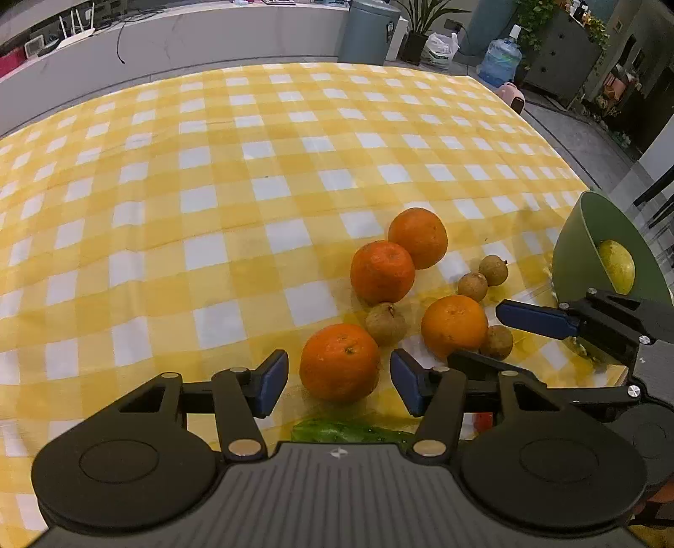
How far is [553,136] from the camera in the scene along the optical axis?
5.458ft

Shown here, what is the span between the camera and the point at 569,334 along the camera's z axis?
14.9 cm

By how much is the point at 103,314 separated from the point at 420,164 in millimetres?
329

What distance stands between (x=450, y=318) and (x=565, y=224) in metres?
0.18

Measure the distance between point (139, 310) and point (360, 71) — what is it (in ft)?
1.57

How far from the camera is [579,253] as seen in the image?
0.21 metres

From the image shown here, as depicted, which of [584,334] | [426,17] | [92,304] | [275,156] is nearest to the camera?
[584,334]

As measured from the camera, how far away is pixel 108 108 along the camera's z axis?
287 millimetres

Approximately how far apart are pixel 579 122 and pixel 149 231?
378.1 centimetres

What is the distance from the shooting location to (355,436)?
143mm

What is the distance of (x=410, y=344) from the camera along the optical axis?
0.687 feet

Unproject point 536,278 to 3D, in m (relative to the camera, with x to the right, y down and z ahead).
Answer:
(0.199, -0.003, 0.273)

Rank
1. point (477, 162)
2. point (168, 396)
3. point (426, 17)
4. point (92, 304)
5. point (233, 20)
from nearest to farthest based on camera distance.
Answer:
1. point (168, 396)
2. point (92, 304)
3. point (477, 162)
4. point (233, 20)
5. point (426, 17)

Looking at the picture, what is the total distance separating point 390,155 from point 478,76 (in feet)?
7.71

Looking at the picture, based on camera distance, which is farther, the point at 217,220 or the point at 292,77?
the point at 292,77

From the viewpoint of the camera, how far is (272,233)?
23.3 cm

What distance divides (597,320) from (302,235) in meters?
0.21

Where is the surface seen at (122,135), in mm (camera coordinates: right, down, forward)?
(-244, -163, 264)

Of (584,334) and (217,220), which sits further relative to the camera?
(217,220)

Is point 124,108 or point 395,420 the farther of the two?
point 124,108

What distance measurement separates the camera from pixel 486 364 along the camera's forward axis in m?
0.15

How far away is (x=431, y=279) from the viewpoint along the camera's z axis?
0.24 m

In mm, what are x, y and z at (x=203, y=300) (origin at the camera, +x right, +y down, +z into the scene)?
(-90, 13, 195)
